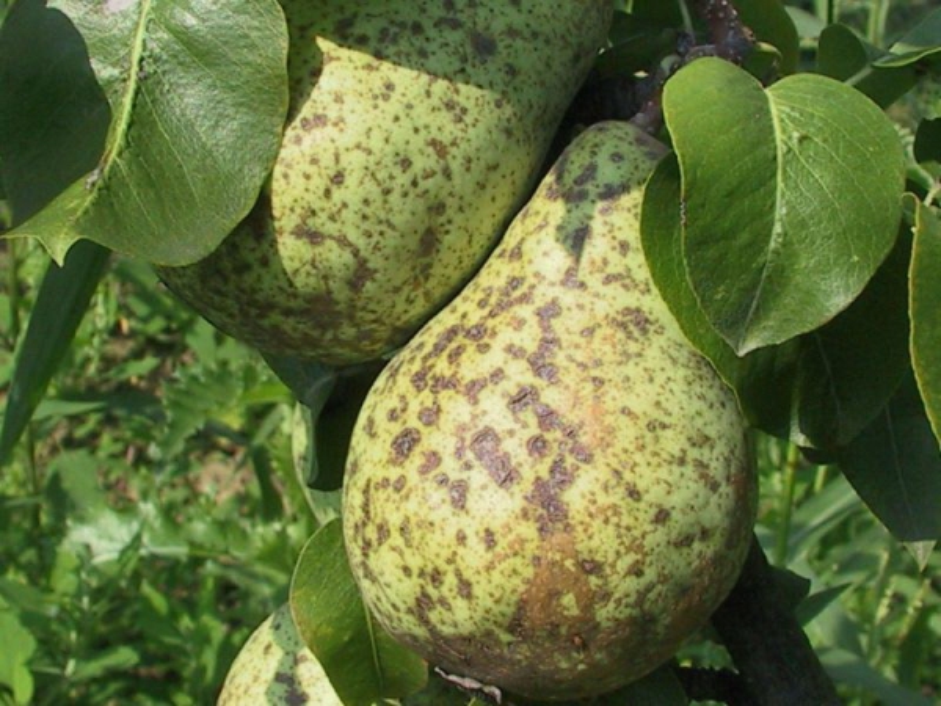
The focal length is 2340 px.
Planning a pinch grasp on the green pear at pixel (551,457): how wide is it (millimeters)? Roughly is fine.
Answer:
65 mm
Determine the physical width of the leaf at pixel (780,196). (in millimeters) Roughly is fine.
Answer:
40 mm
Work out how long the green pear at pixel (551,457) is. (in millimeters) Roughly is fine.
Answer:
94 mm
I'm wondering how far the leaf at pixel (780,196) is from the green pear at pixel (551,457). (in millimeters) Roughly is fine.
Answer:
55 mm
